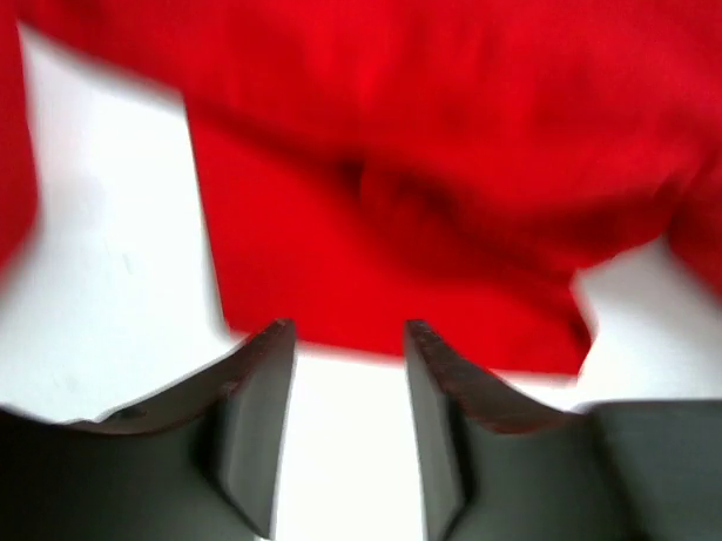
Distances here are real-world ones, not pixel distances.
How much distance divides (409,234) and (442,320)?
5.0cm

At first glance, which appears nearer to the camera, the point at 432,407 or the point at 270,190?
the point at 432,407

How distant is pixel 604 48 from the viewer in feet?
0.666

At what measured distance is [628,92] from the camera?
8.02 inches

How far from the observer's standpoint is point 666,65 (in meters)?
0.202

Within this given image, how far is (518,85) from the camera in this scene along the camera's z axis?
213 millimetres

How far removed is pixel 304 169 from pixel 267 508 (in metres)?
0.171

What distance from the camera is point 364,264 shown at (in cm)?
24.0

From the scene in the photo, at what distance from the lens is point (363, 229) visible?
0.243 m

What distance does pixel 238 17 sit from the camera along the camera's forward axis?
0.749 ft

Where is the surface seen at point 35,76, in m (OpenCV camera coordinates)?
(-0.147, -0.087, 0.207)

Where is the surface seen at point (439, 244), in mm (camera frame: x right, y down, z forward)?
(43, -14, 253)

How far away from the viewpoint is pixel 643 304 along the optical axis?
29.8 cm

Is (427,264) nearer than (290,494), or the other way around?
(290,494)

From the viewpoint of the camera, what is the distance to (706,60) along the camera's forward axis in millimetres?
203

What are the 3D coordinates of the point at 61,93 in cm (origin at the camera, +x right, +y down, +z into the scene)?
(-13.7, -8.1, 21.0)

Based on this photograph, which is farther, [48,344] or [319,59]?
[319,59]

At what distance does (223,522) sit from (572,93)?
0.709ft

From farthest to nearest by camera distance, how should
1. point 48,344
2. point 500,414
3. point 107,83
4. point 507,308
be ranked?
point 507,308 > point 107,83 > point 48,344 > point 500,414

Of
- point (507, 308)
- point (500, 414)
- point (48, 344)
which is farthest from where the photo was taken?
point (507, 308)

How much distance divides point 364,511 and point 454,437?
0.598 feet

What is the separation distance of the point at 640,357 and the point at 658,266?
6.4 centimetres

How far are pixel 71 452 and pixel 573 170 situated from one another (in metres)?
0.224
